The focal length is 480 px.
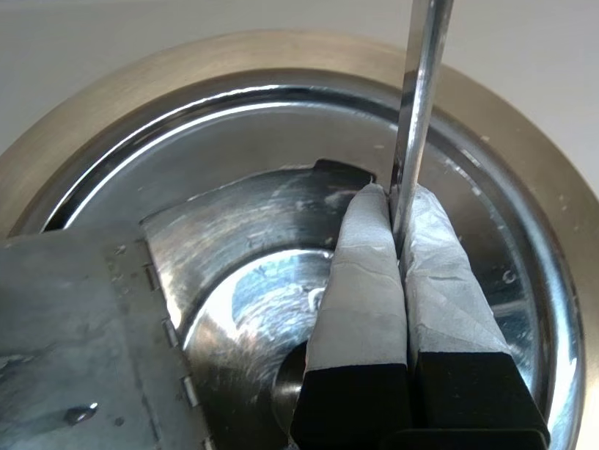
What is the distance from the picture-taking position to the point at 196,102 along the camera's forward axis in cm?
23.8

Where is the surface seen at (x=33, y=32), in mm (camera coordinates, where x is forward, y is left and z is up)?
(269, 140, 102)

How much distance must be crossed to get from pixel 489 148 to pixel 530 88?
0.054m

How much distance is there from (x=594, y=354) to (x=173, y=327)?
177 mm

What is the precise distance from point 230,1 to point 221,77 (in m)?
0.061

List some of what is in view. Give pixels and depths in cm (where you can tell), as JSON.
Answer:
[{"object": "stainless lid", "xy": [231, 236], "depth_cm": 21.8}, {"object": "thin hook-tipped ladle handle", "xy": [427, 67]}]

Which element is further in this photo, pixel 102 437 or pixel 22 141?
pixel 22 141

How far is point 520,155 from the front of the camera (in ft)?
0.747

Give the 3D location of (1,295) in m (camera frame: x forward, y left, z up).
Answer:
(0.183, 0.106, -0.025)

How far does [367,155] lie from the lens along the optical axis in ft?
0.751

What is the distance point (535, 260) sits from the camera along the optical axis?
0.679 feet

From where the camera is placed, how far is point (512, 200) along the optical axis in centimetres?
21.8

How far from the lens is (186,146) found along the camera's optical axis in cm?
23.2

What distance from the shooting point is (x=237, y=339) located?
0.658 feet

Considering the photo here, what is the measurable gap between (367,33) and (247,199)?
0.120 meters

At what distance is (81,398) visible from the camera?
17.6 cm
